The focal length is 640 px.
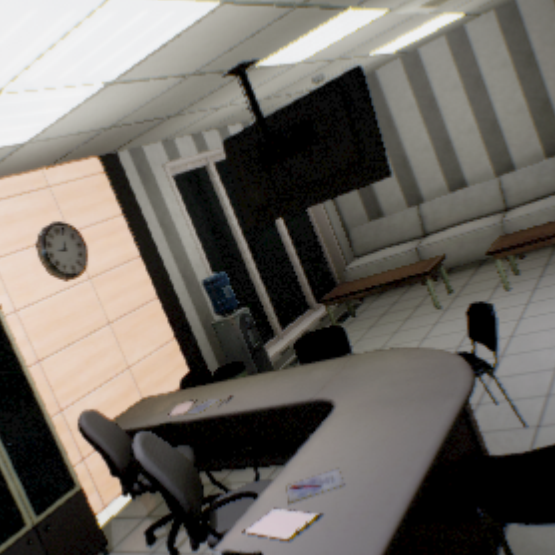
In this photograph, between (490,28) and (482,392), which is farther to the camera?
(490,28)

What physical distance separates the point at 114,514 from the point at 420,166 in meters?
7.30

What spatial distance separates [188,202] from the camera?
8.33 metres

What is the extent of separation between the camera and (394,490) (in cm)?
292

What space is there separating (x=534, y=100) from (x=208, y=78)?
19.3 ft

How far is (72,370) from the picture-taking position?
18.9 ft

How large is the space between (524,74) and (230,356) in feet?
18.9

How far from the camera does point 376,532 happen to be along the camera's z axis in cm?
263

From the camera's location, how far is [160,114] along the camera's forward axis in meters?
6.12

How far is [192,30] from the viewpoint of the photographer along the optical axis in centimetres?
399

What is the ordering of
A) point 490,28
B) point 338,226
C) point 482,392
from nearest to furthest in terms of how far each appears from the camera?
point 482,392, point 490,28, point 338,226

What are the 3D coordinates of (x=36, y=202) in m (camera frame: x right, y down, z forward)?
(-2.36, -0.73, 5.95)

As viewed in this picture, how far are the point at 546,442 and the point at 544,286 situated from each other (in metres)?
3.80

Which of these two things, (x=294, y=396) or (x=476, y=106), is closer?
(x=294, y=396)

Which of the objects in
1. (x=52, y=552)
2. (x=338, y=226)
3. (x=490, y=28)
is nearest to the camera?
(x=52, y=552)

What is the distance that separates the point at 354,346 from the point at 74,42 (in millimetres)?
5899

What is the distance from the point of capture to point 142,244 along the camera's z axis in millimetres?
7027

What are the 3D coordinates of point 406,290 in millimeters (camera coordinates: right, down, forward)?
(1865, 238, 10397)

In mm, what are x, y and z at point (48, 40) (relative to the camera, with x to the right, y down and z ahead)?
(-1127, -1148, 3026)

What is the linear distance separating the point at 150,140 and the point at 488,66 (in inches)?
205

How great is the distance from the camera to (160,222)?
7446 mm

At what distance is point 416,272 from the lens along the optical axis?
28.5ft

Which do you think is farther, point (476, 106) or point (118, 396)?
point (476, 106)
